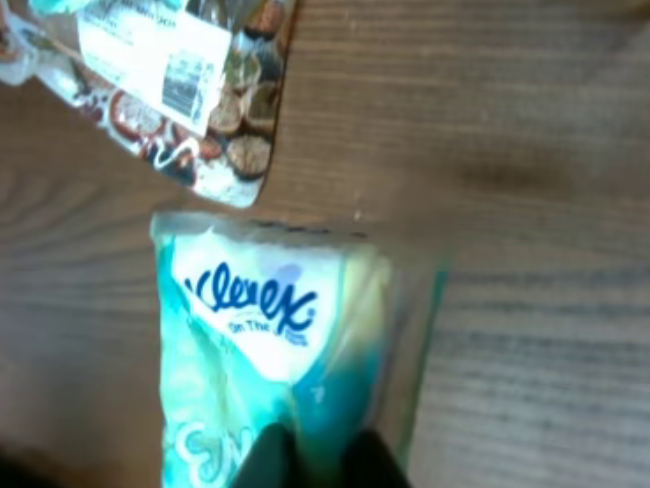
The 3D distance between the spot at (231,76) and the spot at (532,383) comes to 142 mm.
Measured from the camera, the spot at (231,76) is 188 mm away.
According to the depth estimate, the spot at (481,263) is 186 mm from the camera.
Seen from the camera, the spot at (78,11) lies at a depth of 182 mm.
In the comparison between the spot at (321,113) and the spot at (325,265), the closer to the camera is the spot at (325,265).
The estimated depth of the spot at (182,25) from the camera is 176 mm.
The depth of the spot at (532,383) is 188 mm.
